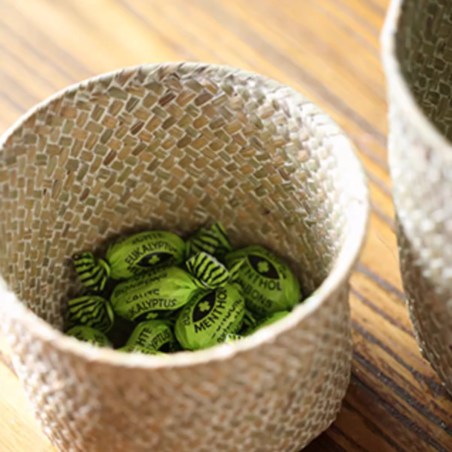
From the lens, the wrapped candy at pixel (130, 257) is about 42 cm away.
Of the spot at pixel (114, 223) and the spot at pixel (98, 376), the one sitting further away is the spot at pixel (114, 223).
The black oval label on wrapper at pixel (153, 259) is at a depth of 42 cm.
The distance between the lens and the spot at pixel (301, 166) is 39 cm.
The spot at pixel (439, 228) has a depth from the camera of 33 cm.
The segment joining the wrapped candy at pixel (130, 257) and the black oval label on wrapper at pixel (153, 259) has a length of 1 cm.
